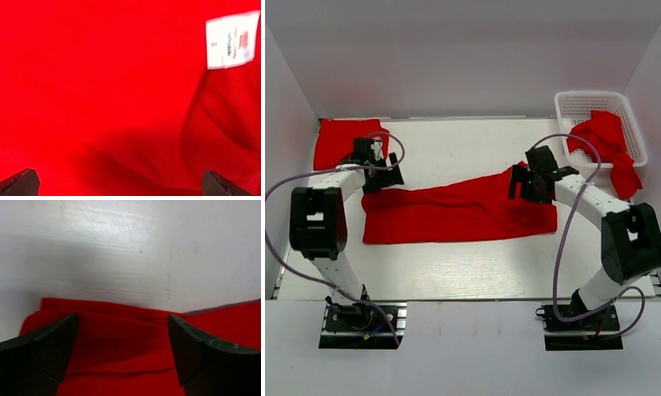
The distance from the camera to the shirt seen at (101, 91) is 20cm.
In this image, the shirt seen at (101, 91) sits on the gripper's left.
